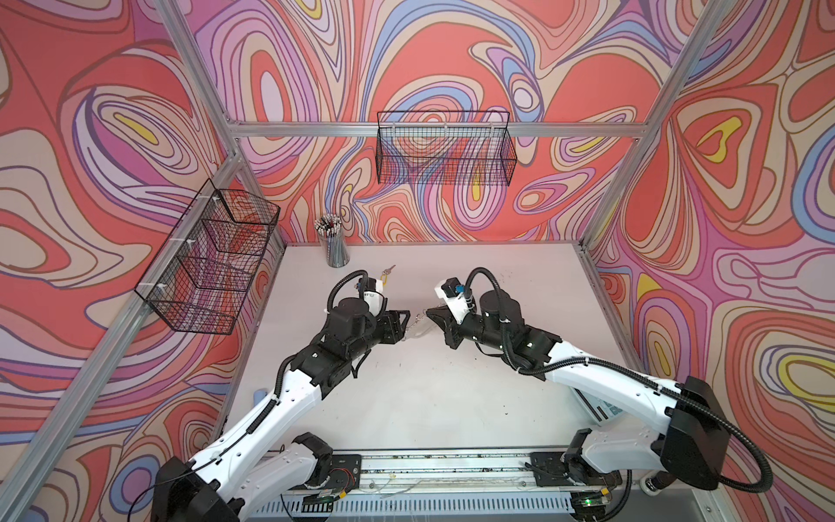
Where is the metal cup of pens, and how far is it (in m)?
(329, 228), 1.036 m
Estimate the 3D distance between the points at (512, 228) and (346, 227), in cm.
64.4
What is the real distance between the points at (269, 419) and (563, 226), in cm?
117.3
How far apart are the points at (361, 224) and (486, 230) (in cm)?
48.6
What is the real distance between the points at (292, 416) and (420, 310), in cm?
35.5
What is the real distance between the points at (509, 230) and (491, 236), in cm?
7.3
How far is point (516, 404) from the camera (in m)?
0.850
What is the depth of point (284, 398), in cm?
48.7
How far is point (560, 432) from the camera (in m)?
0.822
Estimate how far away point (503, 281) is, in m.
1.135
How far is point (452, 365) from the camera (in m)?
0.924
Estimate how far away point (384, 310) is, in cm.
64.4
